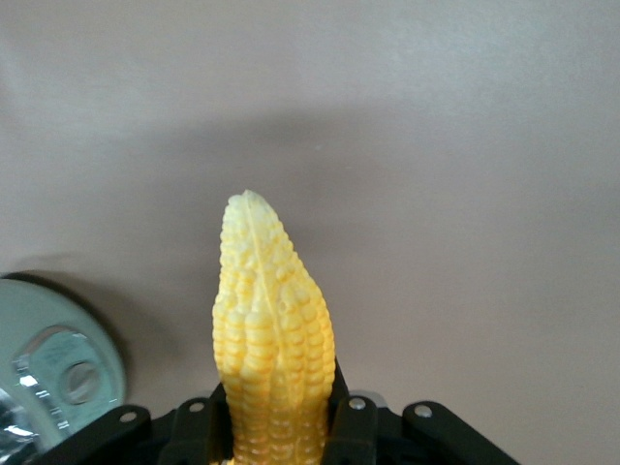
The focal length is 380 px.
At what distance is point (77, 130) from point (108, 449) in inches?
14.67

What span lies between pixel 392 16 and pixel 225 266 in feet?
0.897

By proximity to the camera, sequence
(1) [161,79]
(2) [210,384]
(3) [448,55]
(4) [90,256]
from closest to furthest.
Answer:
(3) [448,55], (1) [161,79], (4) [90,256], (2) [210,384]

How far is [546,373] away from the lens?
15.85 inches

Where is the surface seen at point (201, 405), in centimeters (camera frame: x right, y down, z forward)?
(-3.4, 5.3, 11.6)

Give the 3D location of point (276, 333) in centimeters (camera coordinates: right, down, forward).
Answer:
(-1.1, 3.0, 11.4)

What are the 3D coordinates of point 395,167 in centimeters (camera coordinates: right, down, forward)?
(7.7, -6.2, 34.6)

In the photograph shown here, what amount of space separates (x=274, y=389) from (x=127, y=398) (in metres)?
0.490

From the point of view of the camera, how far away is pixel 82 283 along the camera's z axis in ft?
1.460

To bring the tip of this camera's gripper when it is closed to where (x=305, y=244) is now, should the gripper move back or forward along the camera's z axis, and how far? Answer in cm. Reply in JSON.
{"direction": "forward", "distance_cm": 22.3}

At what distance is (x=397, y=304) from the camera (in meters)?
0.397

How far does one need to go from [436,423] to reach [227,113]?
0.318 metres

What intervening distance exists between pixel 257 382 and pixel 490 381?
389 mm

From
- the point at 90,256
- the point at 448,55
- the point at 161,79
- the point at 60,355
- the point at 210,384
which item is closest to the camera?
the point at 448,55

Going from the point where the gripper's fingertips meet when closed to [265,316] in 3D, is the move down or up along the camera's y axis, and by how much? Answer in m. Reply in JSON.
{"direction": "up", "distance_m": 0.035}

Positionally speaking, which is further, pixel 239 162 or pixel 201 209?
pixel 201 209

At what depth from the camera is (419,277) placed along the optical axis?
0.382 meters

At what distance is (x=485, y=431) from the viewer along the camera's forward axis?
0.443m

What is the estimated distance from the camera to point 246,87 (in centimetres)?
33.8

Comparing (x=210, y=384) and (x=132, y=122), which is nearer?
(x=132, y=122)

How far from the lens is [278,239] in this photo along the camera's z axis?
0.128m

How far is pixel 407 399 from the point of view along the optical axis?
0.441 metres

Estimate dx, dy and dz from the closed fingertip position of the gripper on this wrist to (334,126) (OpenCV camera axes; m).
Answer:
(0.031, -0.157, 0.176)

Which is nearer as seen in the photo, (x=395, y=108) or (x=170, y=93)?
(x=395, y=108)

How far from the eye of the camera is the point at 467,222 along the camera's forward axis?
0.355 m

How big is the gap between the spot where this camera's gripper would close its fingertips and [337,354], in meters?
0.281

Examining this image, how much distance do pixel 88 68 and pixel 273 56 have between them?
0.180m
